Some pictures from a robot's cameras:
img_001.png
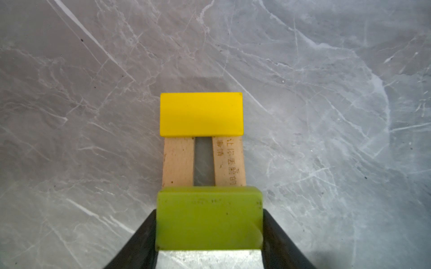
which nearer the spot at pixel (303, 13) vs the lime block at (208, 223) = the lime block at (208, 223)
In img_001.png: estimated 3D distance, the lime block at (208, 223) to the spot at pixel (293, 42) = 16 cm
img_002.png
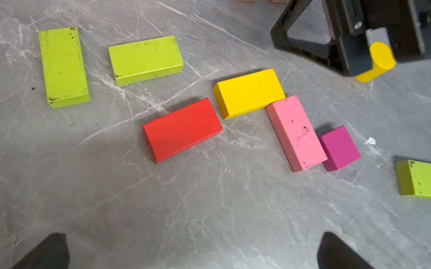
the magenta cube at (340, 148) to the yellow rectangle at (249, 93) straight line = 9 cm
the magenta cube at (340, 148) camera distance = 25 cm
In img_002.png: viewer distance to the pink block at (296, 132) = 24 cm
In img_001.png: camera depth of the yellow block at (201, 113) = 11 cm
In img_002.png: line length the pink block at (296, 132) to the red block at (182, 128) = 10 cm
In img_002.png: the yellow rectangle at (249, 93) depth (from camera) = 24 cm
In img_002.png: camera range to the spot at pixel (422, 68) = 33 cm
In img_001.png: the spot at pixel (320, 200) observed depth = 14 cm
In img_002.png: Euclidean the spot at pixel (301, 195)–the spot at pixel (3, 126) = 25 cm
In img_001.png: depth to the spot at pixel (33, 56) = 14 cm
